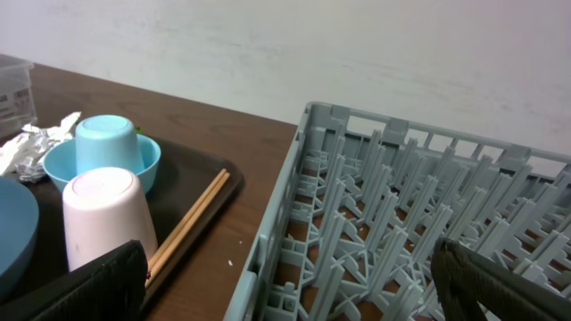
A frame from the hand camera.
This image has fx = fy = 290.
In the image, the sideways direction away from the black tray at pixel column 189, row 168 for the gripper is right.
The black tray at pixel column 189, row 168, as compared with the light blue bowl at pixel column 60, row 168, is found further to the right in the image.
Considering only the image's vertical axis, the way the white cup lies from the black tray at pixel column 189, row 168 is down.
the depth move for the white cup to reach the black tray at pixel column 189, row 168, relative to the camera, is farther
